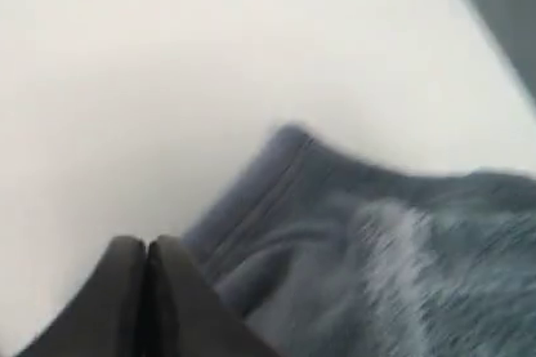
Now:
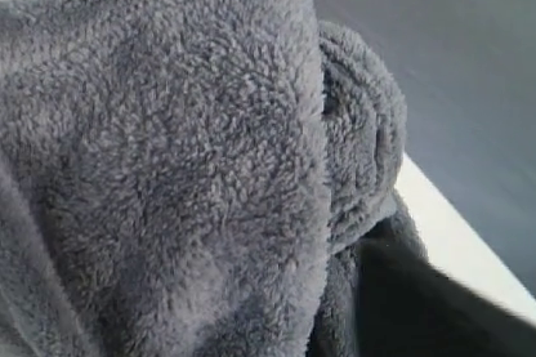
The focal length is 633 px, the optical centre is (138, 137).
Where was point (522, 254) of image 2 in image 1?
out of view
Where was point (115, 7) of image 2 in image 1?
out of view
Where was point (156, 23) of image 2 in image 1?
out of view
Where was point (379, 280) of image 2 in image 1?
on the gripper
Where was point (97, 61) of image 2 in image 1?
out of view
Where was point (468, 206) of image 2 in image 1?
out of view
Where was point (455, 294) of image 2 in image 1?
on the gripper
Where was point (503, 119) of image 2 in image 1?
out of view
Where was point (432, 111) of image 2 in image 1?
out of view
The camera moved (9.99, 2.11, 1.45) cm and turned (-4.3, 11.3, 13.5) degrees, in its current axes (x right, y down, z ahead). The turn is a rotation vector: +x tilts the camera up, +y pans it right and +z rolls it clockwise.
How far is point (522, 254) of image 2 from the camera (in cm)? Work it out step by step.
Same point in image 1: out of view, so can't triangulate
Depth ≈ 85.2 cm
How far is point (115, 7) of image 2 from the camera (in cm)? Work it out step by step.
Same point in image 1: out of view, so can't triangulate
Depth ≈ 18.1 cm
